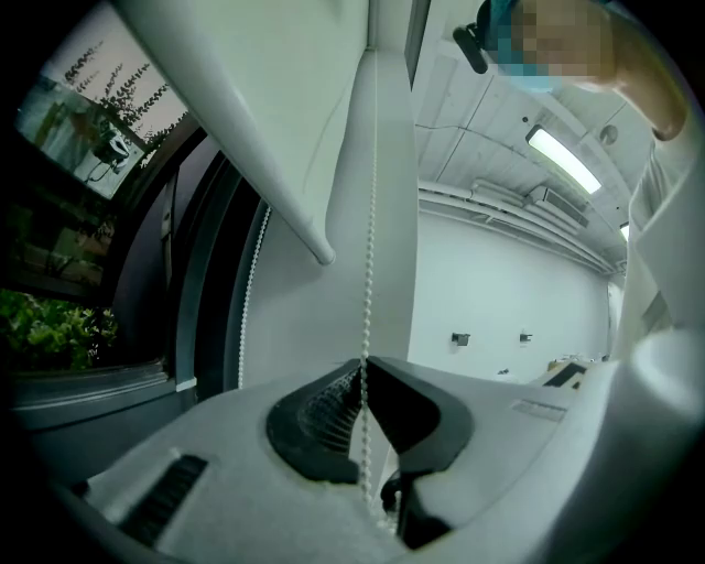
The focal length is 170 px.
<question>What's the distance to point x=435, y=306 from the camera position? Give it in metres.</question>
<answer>1.653 metres</answer>
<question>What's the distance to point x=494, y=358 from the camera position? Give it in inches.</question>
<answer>59.7 inches</answer>
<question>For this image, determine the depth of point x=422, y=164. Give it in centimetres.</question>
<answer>151.9 centimetres</answer>
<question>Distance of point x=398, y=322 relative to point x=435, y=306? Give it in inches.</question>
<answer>65.7 inches</answer>
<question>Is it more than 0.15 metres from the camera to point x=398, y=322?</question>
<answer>yes</answer>
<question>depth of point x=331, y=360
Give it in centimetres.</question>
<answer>19.5 centimetres</answer>
